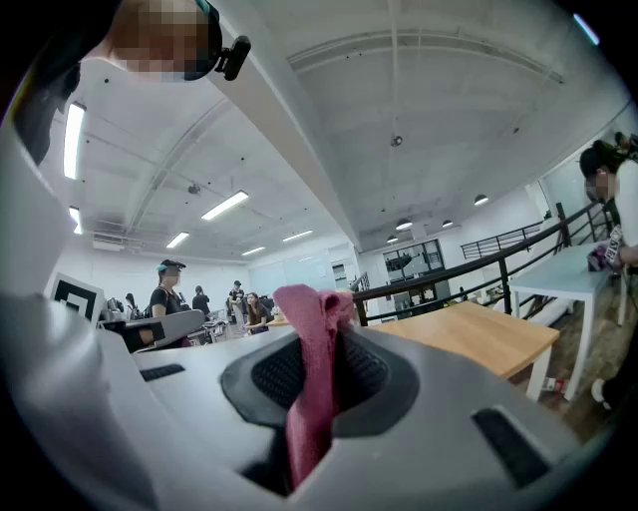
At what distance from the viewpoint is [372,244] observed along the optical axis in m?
6.11

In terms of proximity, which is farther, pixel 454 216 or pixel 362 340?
pixel 454 216

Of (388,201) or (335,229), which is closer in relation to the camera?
(388,201)

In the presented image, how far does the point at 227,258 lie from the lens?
5.46m

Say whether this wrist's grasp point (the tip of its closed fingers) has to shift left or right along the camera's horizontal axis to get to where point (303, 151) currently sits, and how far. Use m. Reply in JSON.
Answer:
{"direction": "left", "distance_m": 0.143}

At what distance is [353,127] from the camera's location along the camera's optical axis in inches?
82.03

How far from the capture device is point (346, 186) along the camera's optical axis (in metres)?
3.62

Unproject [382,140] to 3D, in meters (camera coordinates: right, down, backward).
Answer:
(1.141, -2.120, -2.372)

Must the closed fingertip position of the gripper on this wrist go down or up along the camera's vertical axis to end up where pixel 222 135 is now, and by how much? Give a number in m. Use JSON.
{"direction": "up", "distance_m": 1.962}

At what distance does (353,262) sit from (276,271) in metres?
3.13

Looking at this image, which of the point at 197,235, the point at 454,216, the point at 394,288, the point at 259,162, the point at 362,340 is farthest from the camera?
the point at 454,216

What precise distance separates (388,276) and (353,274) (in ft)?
5.06

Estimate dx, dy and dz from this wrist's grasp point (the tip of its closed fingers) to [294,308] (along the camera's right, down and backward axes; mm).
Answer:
(-12, -14, 10)

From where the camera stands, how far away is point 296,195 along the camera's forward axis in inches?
158.61

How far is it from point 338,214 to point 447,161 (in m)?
3.46

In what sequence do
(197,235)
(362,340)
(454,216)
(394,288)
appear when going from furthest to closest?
(454,216)
(197,235)
(394,288)
(362,340)

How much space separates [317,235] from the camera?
601.9cm

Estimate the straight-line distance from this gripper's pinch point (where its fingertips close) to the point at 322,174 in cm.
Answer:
153.5

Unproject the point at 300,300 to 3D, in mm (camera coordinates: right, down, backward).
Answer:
(-15, 34, -99)

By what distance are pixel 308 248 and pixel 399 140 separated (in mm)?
4828

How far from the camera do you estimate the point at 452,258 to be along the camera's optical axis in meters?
5.26

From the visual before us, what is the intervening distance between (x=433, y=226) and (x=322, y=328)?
24.426 ft

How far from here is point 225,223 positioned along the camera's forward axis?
434.3 cm

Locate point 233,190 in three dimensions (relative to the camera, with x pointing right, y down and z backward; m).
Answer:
(-2.120, -1.466, -3.146)

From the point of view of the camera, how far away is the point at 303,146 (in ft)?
3.33

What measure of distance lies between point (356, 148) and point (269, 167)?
5.958ft
